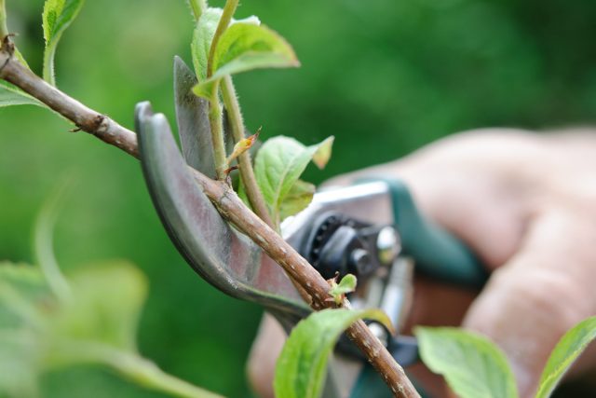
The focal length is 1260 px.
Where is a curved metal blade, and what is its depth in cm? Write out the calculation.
Pixel: (206, 226)
Endpoints: (135, 117), (297, 315)
Apparent span = √((297 − 135)² + (315 − 117)²) = 256 px
True span ≈ 6.0 cm
Depth = focal length × true span ÷ apparent span = 1260 × 6.0 ÷ 256 = 29.5 cm
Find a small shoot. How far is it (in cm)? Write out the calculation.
Pixel: (243, 146)
Endpoints: (226, 160), (260, 130)
Apparent span = √((260 − 226)² + (160 − 130)²) = 45 px
True span ≈ 1.1 cm
Depth = focal length × true span ÷ apparent span = 1260 × 1.1 ÷ 45 = 30.8 cm
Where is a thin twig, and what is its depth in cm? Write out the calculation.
Pixel: (246, 156)
Endpoints: (223, 77), (268, 225)
Apparent span = √((268 − 223)² + (225 − 77)²) = 155 px
True span ≈ 3.8 cm
Depth = focal length × true span ÷ apparent span = 1260 × 3.8 ÷ 155 = 30.9 cm
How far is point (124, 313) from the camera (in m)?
0.370
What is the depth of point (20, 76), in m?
0.279
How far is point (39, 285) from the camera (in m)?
0.379
